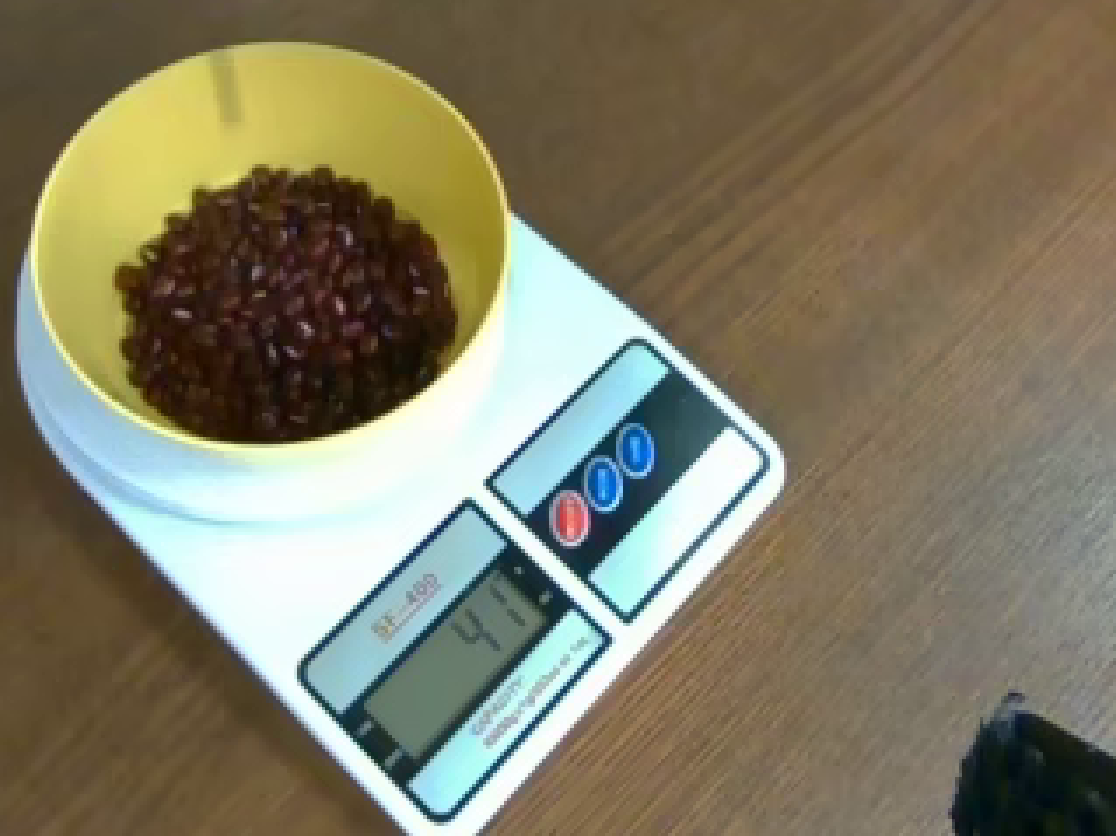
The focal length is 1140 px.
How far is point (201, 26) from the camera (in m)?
0.424
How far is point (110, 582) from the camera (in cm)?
33.0
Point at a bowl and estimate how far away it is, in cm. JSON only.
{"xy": [281, 103], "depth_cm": 32.3}
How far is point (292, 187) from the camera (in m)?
0.337
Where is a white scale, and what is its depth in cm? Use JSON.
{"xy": [435, 617], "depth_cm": 30.8}
